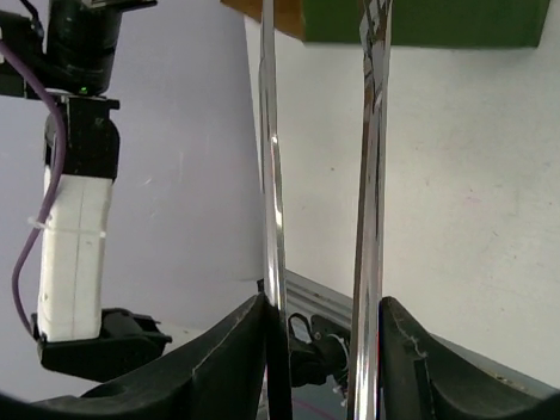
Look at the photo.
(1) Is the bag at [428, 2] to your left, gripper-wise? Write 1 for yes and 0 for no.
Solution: 0
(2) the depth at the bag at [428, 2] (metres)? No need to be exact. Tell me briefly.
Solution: The depth at the bag at [428, 2] is 0.34 metres.
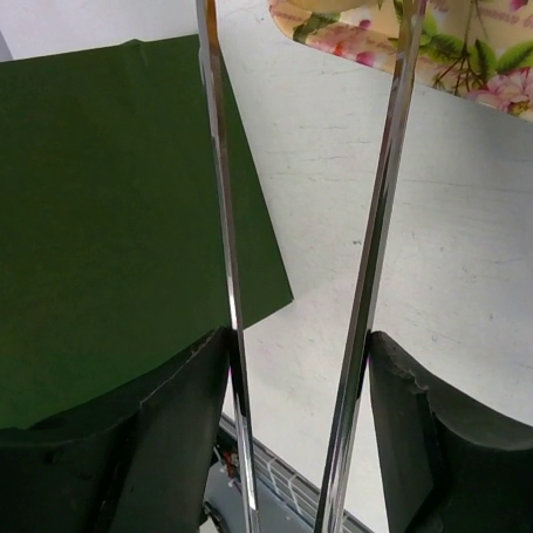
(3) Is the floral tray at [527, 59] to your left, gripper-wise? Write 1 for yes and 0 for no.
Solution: 0
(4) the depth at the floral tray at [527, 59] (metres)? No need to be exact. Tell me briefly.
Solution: The depth at the floral tray at [527, 59] is 0.17 metres.
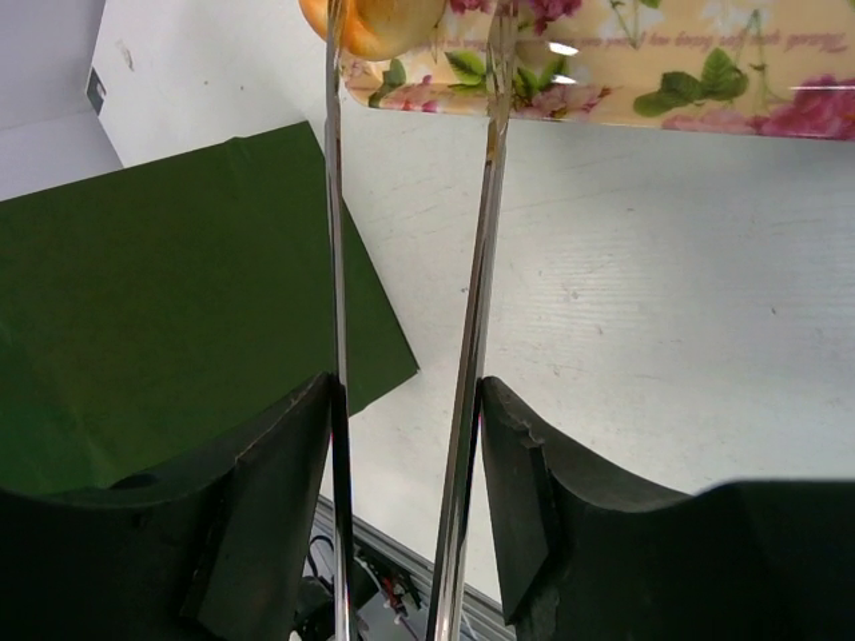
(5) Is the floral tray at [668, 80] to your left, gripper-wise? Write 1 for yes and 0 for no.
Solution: 0
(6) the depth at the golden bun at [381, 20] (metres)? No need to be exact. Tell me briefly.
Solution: The depth at the golden bun at [381, 20] is 0.23 metres.
